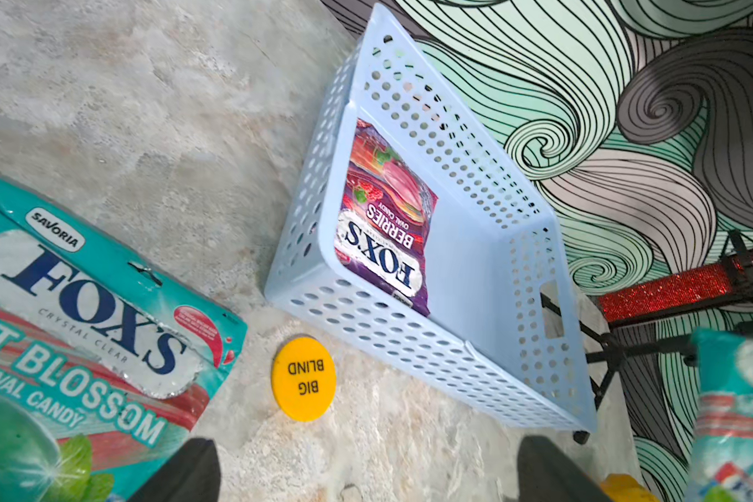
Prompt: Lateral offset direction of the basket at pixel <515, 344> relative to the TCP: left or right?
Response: Right, as far as I can tell.

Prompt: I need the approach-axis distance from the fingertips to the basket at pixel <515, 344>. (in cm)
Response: It's 27.5 centimetres.

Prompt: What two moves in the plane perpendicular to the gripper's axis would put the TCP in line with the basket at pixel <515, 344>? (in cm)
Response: It's 17.4 centimetres right and 20.7 centimetres down.

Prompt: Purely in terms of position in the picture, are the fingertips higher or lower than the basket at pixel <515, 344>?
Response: The fingertips are lower in the picture.

